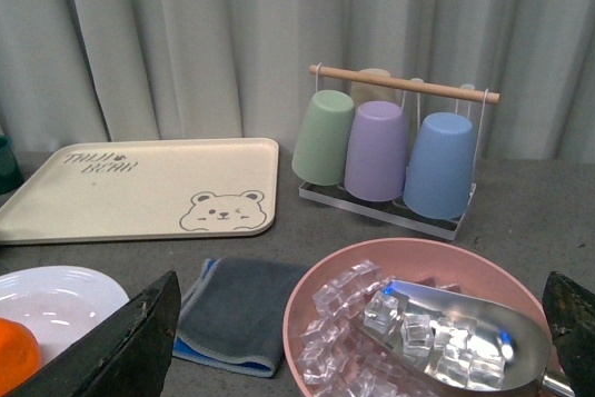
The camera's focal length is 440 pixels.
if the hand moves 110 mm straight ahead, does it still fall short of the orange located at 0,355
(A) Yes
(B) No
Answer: A
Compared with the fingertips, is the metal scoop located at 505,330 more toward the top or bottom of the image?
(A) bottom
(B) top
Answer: A
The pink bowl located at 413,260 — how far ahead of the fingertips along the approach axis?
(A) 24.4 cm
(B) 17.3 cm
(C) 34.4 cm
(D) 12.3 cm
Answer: A
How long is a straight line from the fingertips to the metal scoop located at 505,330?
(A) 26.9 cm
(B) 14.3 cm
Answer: A
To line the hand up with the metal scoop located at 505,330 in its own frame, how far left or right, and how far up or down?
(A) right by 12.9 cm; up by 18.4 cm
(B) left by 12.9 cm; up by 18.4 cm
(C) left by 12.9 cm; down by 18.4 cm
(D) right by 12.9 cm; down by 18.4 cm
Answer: D
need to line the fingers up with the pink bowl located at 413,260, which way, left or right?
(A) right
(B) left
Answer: A
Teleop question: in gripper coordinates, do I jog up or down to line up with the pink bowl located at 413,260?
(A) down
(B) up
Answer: A
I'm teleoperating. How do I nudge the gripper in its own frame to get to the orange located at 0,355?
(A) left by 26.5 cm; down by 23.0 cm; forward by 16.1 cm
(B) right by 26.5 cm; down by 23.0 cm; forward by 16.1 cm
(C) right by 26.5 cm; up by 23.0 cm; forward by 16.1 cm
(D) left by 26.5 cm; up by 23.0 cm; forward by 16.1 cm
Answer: A
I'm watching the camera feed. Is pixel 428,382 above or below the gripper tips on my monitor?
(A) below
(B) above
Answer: A
